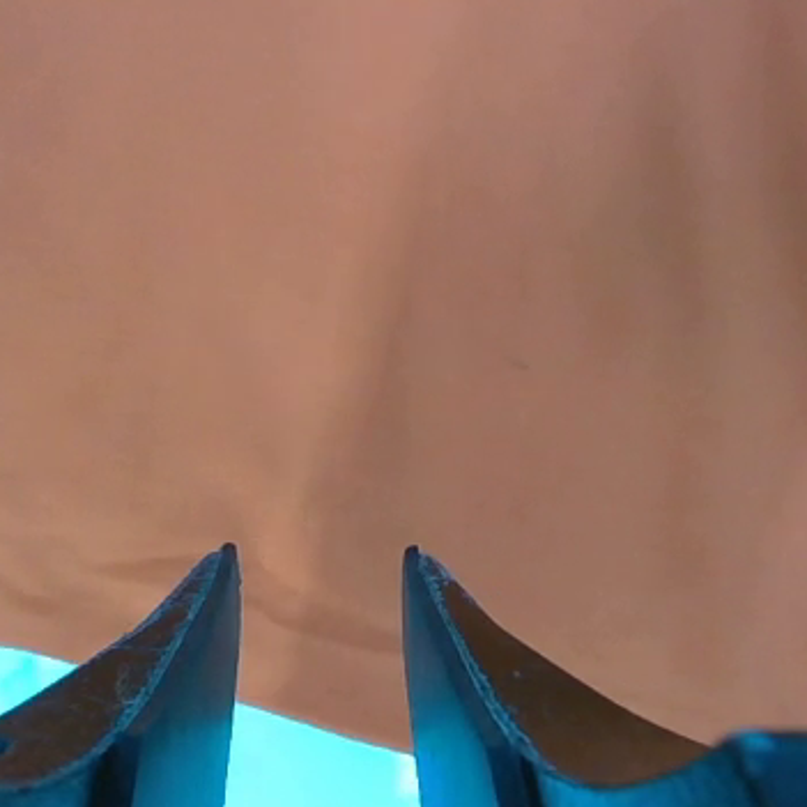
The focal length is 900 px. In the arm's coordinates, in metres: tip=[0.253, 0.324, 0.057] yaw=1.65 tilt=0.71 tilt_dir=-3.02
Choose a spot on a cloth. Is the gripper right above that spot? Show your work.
Cloth: at (589, 247)
Spot straight below the gripper: (329, 515)
Error right in the image: about 0.053 m
Error up in the image: about 0.055 m
Image right, in the arm's axes = (cos(yaw), sin(yaw)) = (cos(1.65), sin(1.65)) = (-0.079, 0.997)
Image up, in the arm's axes = (-sin(yaw), cos(yaw)) = (-0.997, -0.079)
Move = error right * image right + error up * image up = 0.053 * (-0.079, 0.997) + 0.055 * (-0.997, -0.079) = (-0.059, 0.048) m
Target = tip + move = (0.253, 0.324) + (-0.059, 0.048) = (0.194, 0.372) m
Distance to move = sqrt((-0.059)^2 + 0.048^2) = 0.076 m
Lined up (within 0.02 m)? 0.076 >= 0.02, so no
